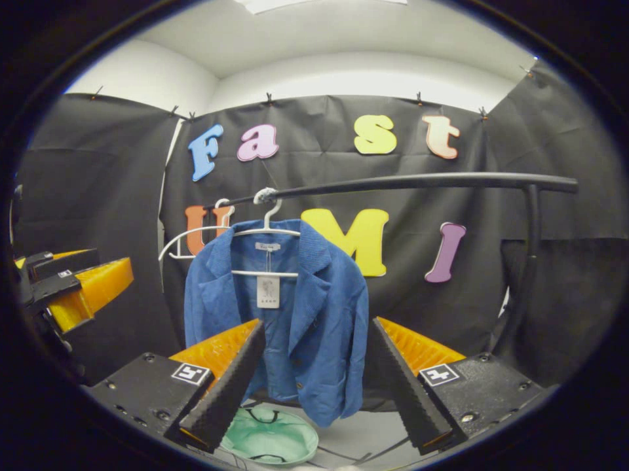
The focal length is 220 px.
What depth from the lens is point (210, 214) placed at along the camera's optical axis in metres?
0.950

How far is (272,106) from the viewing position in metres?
0.954

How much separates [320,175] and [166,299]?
1135 mm

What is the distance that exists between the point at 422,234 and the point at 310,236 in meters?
0.589

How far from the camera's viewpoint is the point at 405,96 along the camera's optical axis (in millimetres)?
895

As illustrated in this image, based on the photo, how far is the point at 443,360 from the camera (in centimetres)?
7.8

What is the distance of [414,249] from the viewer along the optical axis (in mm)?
782

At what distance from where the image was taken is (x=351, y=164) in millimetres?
875

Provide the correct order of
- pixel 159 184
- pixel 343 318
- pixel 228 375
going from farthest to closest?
pixel 159 184 > pixel 343 318 > pixel 228 375

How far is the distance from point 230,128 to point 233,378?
1.259 meters

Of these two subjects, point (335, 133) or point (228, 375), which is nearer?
point (228, 375)

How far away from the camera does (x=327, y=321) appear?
39.6 cm

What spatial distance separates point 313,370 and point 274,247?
348 millimetres

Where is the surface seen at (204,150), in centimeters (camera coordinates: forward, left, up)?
(97.8, 62.3, 54.5)

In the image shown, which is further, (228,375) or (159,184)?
(159,184)

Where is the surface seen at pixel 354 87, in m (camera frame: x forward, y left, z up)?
(0.994, -0.245, 1.059)

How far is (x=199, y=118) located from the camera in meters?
1.019
